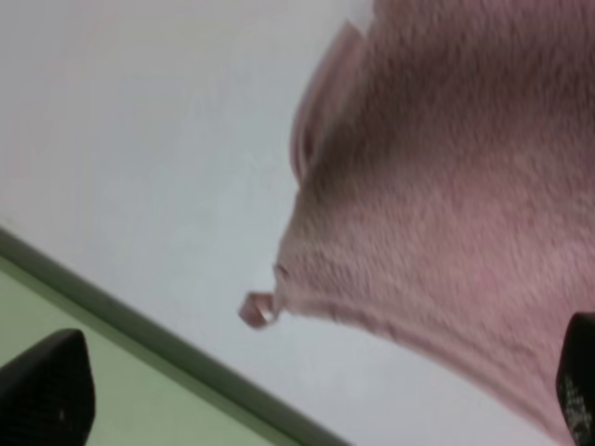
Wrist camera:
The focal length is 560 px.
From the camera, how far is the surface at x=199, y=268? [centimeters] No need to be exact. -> It's 23 centimeters away.
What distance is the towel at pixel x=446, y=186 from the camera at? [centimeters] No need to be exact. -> 18 centimeters or so.
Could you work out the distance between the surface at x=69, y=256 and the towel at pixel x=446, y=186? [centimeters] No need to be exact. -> About 17 centimeters.
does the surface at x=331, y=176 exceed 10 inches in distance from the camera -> no
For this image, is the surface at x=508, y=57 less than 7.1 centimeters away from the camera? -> no
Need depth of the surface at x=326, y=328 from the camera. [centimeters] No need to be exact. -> It's 22 centimeters away.
